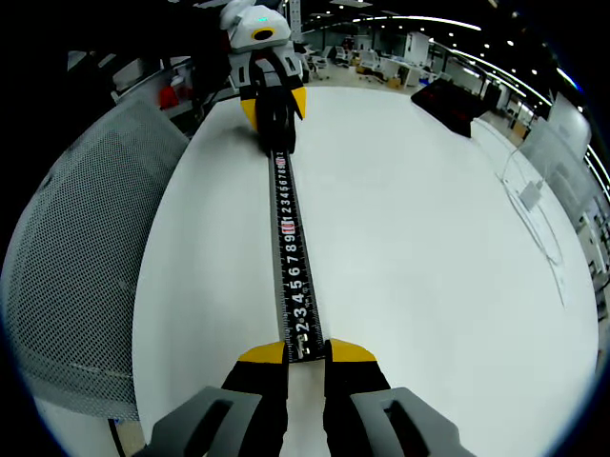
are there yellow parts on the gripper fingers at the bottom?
yes, on both
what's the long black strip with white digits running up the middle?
a tape measure blade
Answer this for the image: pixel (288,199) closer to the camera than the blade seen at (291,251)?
No
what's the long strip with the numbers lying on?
the white table
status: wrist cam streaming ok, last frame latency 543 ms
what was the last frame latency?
The last frame latency was 543 ms.
